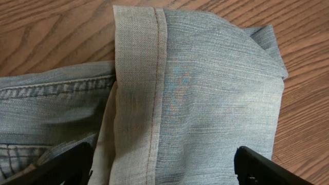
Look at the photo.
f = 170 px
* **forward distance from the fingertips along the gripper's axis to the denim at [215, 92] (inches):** 2.2
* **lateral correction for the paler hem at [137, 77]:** left
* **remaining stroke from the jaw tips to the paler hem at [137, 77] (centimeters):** 3.3
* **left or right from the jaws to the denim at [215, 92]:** right
